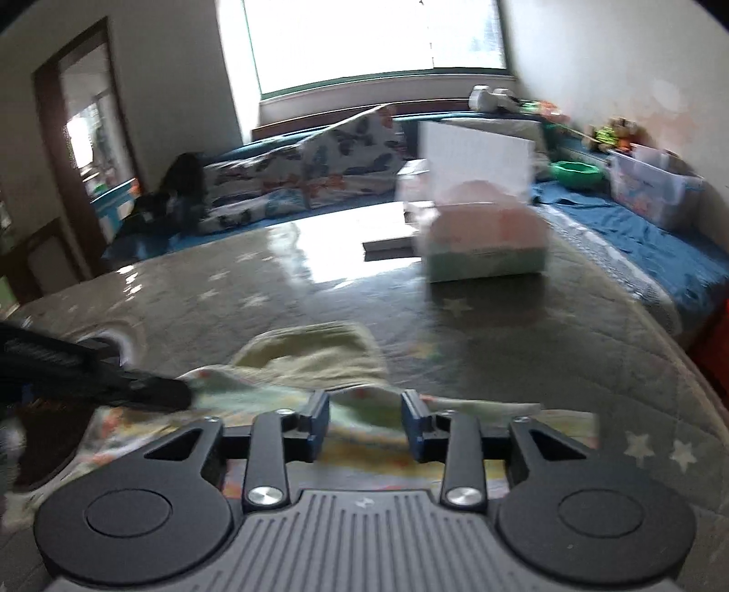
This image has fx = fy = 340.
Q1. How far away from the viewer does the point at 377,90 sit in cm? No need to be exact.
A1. Roughly 211cm.

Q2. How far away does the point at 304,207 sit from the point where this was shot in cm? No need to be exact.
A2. It's roughly 163cm from the lens.

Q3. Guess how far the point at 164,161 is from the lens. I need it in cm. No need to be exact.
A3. The point at 164,161 sits about 175cm away.

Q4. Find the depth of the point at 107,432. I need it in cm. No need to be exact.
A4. Somewhere near 18cm.

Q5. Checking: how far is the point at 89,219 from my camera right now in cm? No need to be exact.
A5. Roughly 200cm from the viewpoint.

